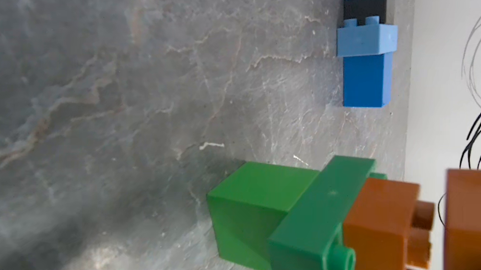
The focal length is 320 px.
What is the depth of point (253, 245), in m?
0.130
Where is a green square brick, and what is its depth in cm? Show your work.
Position in the image: (252, 200)
Edges: (227, 259), (272, 164)
Span in the image = √((272 - 227)² + (259 - 164)²) = 105 px
Physical span ≈ 4.4 cm
Distance = focal length × physical span / span in the image = 320 × 4.4 / 105 = 13.4 cm
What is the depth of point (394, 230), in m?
0.096
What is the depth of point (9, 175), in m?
0.074
